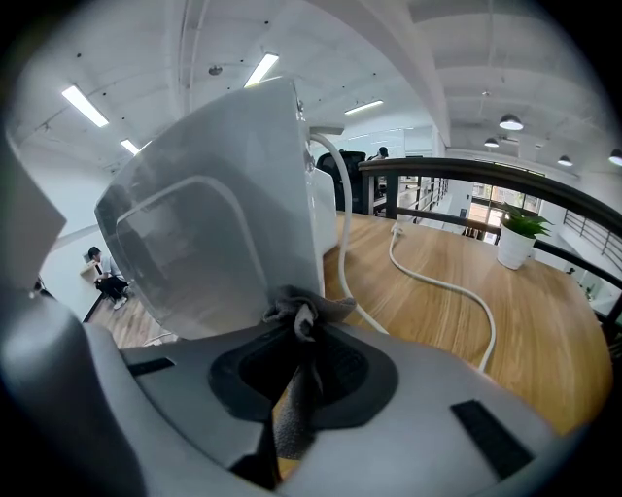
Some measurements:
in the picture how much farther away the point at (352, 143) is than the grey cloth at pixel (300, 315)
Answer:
4.342 metres.
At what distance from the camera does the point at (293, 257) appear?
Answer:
0.107 metres.
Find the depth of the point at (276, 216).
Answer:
0.099 metres.
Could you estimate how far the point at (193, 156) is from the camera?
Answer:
0.084 metres.
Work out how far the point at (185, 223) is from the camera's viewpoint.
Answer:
0.101 metres.
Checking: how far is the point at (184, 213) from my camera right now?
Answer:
0.099 metres.
